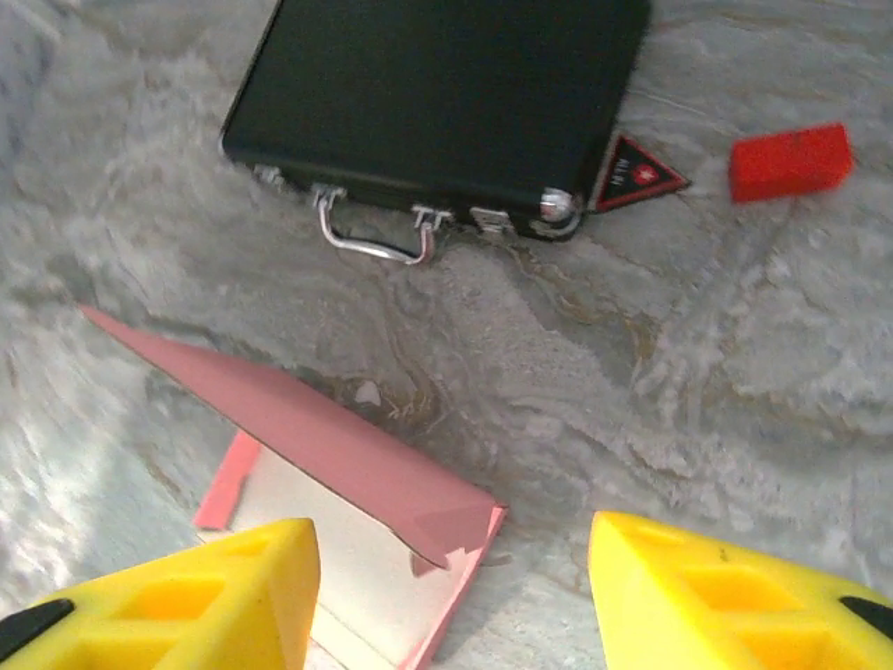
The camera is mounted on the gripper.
> If this photo were printed on thin paper and held up to a light, would the handle look to the right or left of the small red block located at (801, 161) when seen from the front?
left
> With 12 o'clock as straight ahead, which is closer to the direction of the small red block located at (801, 161) for a viewer in front of the camera looking back at it: 3 o'clock or 9 o'clock?
9 o'clock
